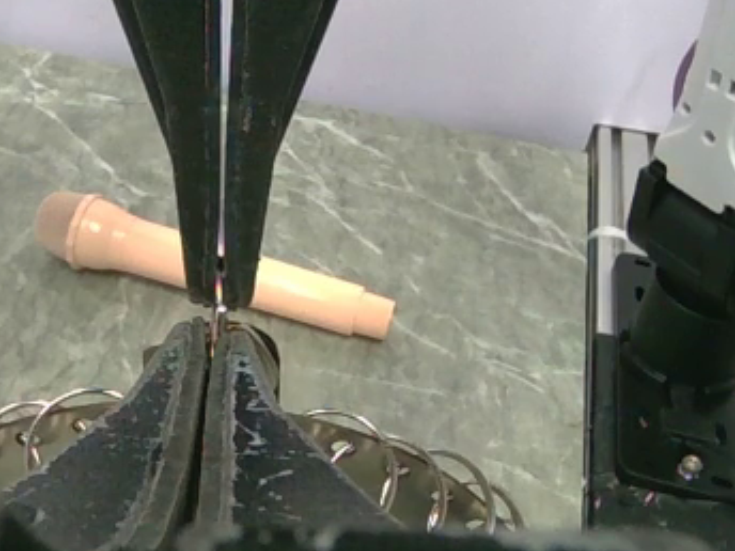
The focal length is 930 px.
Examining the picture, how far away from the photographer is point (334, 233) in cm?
65.7

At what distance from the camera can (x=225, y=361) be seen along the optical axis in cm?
12.5

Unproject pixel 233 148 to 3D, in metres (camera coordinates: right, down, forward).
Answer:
(-0.022, -0.021, 0.148)

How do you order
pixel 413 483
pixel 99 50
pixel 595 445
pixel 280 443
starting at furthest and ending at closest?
pixel 99 50 → pixel 595 445 → pixel 413 483 → pixel 280 443

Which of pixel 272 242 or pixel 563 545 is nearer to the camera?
pixel 563 545

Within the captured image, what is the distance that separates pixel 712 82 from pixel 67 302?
38.3 centimetres

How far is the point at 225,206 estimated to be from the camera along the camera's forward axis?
0.507 ft

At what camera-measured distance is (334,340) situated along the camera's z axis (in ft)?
1.88

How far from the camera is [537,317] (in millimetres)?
614

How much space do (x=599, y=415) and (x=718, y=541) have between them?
0.09 m

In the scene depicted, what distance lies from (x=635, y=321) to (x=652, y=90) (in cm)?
29.6

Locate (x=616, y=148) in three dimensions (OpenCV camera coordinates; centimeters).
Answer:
(20.2, -10.6, 78.9)

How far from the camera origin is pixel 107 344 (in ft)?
1.78

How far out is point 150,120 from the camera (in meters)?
0.74

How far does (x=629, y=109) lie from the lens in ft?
2.64

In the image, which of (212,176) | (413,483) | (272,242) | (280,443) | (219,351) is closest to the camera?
(280,443)

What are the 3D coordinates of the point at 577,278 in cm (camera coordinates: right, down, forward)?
(14.1, 0.1, 65.2)

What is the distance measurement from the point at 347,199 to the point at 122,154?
179 mm

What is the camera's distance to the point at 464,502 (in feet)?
1.56

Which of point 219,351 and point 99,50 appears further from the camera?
point 99,50

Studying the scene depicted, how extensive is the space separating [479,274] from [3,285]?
0.32 m

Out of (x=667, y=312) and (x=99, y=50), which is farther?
(x=99, y=50)

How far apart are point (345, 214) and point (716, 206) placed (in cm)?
27.9
